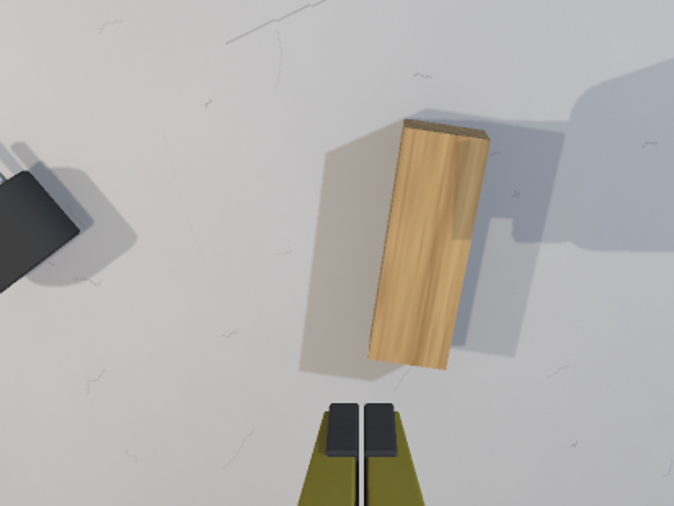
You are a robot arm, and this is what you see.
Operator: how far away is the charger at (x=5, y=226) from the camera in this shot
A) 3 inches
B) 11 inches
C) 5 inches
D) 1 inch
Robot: B) 11 inches
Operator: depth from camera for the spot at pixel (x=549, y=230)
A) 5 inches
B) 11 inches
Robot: B) 11 inches
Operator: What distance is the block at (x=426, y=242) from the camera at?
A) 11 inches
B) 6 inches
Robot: A) 11 inches
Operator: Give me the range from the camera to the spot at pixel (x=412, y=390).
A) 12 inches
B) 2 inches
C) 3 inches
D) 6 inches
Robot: A) 12 inches
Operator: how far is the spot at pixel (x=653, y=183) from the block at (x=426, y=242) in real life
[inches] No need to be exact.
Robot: 3 inches
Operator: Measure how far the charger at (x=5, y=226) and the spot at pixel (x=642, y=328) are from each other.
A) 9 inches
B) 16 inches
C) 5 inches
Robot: A) 9 inches
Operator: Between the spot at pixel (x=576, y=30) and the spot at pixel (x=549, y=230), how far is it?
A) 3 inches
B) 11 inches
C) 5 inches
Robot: A) 3 inches
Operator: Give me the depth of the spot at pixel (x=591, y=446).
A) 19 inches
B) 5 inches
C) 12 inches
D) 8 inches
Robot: C) 12 inches
